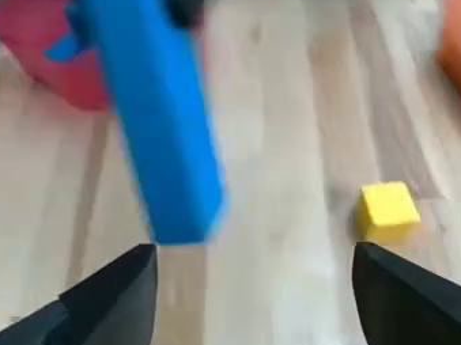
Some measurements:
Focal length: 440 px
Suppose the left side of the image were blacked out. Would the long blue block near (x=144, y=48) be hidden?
yes
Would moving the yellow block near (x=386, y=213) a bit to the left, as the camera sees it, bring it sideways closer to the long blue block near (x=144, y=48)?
yes
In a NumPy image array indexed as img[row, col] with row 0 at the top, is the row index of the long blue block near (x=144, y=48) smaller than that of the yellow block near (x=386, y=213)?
yes
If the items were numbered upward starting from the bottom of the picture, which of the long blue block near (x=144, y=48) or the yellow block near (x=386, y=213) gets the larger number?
the long blue block
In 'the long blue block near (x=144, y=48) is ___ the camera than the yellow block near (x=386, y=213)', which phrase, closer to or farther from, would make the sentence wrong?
farther from
